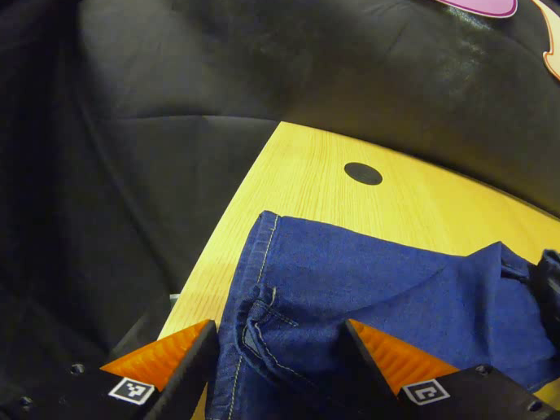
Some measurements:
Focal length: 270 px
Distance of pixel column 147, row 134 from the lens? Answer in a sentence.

The distance between the lens and pixel column 147, row 134 is 40.1 cm.

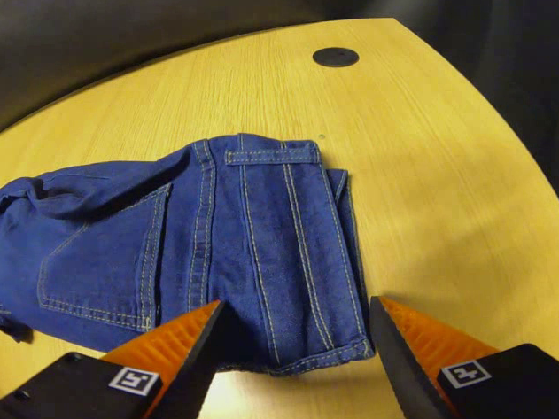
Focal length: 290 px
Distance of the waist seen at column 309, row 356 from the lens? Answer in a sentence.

The distance between the lens and the waist seen at column 309, row 356 is 13.6 cm.

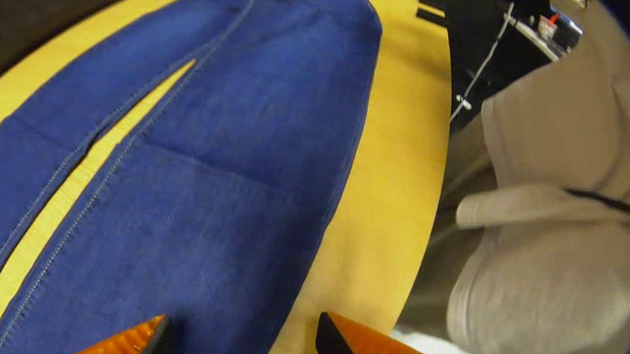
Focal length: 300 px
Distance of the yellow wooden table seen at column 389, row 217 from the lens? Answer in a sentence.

The distance between the lens and the yellow wooden table seen at column 389, row 217 is 19.5 cm.

